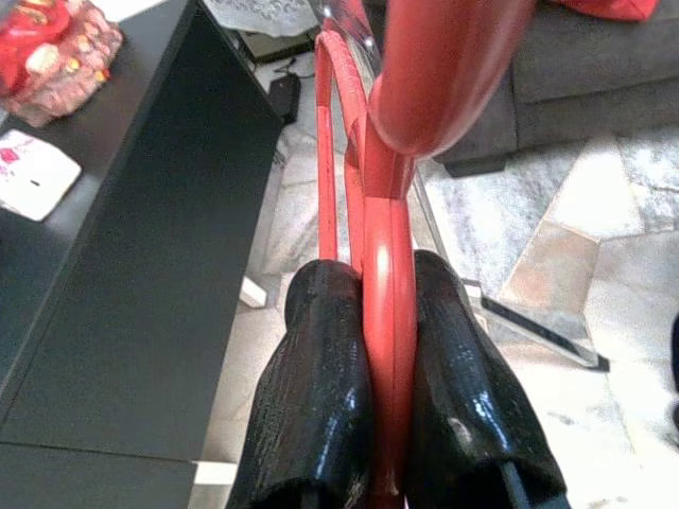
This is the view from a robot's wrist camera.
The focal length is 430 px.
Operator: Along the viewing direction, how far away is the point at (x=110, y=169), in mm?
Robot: Maybe 598 millimeters.
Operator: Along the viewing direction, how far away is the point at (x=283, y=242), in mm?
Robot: Maybe 1139 millimeters.
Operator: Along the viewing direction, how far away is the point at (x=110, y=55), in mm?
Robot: Maybe 755 millimeters.
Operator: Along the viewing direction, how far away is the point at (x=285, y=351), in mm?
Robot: Maybe 66 millimeters.
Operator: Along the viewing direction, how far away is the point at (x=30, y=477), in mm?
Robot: Maybe 471 millimeters.
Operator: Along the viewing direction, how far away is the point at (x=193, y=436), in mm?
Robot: Maybe 688 millimeters.
